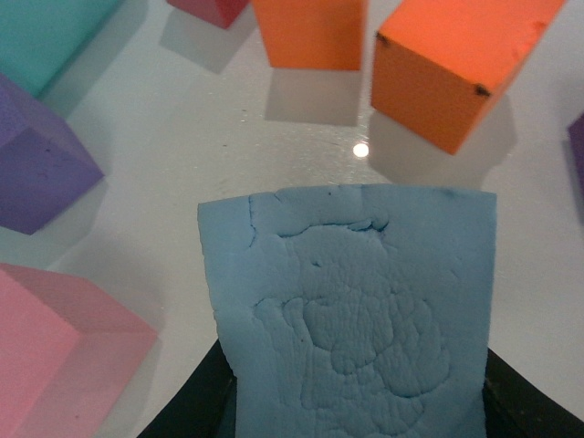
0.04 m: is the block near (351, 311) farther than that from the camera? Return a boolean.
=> true
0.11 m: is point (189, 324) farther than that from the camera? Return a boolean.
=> true
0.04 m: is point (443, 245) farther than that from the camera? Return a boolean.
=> true
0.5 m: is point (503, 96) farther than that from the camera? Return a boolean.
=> false
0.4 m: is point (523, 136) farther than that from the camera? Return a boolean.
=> false
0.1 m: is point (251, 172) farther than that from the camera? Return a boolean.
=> true
